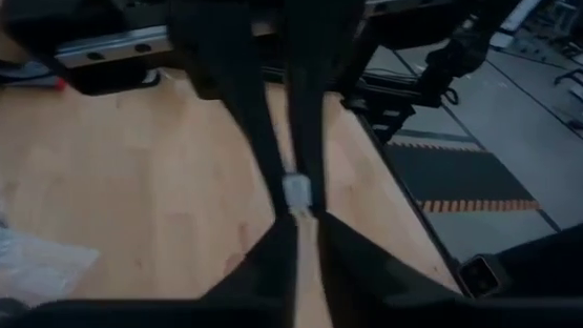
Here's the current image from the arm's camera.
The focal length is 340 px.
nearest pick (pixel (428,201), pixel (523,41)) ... Pixel (428,201).
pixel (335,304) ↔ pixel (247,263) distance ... 30 millimeters.
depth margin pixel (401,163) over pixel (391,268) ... 1868 millimeters.
